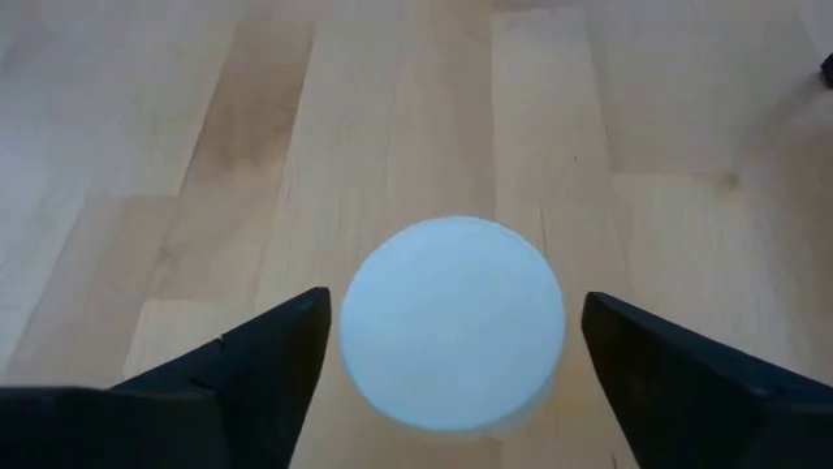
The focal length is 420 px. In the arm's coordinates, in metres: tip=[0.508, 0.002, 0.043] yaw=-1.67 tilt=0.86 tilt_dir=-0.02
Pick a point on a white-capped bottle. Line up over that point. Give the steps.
White-capped bottle: pixel (454, 322)
Spot straight below the gripper: (459, 312)
Error right in the picture ≈ -0.001 m
Error up in the picture ≈ -0.012 m
Picture right, in the arm's axes = (cos(yaw), sin(yaw)) = (cos(-1.67), sin(-1.67)) = (-0.099, -0.995)
Picture up, in the arm's axes = (-sin(yaw), cos(yaw)) = (0.995, -0.099)
Move = error right * picture right + error up * picture up = -0.001 * (-0.099, -0.995) + (-0.012) * (0.995, -0.099) = (-0.012, 0.002) m
Target = tip + move = (0.508, 0.002) + (-0.012, 0.002) = (0.496, 0.004) m
Length of the move = sqrt((-0.012)^2 + 0.002^2) = 0.012 m
Lined up to begin with (within 0.02 m)? 0.012 < 0.02, so yes
